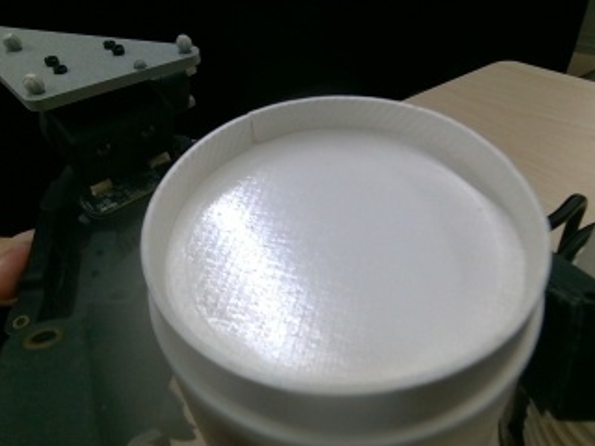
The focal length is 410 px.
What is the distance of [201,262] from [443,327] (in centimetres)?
4.6

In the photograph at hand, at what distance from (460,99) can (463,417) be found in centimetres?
56.4

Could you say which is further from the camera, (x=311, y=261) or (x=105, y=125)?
(x=105, y=125)

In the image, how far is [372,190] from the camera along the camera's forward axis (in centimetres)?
9.2

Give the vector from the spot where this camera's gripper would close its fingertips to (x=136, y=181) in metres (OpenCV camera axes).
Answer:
(-0.076, -0.024, 0.055)

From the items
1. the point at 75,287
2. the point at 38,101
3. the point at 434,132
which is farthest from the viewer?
the point at 75,287

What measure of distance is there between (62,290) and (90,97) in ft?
0.237

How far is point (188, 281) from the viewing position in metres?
0.076

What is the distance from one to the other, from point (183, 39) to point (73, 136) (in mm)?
52

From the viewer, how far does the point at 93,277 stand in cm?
14.7

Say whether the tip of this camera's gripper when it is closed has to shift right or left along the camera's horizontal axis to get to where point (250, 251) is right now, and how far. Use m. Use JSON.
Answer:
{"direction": "left", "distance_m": 0.018}

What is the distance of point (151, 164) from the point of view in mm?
171

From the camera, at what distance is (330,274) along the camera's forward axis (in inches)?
3.03

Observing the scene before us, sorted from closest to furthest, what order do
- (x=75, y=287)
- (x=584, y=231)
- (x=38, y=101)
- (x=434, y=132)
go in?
(x=434, y=132) < (x=38, y=101) < (x=75, y=287) < (x=584, y=231)

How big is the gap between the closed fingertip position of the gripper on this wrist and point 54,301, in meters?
0.102

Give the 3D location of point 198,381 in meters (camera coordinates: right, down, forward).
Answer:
(-0.015, 0.024, 0.062)

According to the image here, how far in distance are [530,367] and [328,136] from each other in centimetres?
7.1

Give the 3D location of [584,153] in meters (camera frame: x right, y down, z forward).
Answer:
(0.292, -0.071, 0.408)

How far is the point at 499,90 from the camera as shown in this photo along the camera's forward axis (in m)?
0.548

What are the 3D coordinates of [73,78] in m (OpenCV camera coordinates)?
(-0.075, -0.048, 0.134)

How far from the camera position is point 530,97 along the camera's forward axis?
1.684 feet

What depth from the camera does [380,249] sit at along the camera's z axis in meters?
0.080

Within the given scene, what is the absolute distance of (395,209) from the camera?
8.8 cm

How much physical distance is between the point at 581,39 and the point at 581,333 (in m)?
1.807

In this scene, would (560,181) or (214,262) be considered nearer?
(214,262)

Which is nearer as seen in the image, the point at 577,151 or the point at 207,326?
the point at 207,326

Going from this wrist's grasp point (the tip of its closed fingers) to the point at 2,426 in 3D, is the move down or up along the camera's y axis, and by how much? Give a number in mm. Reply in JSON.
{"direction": "down", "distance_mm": 18}
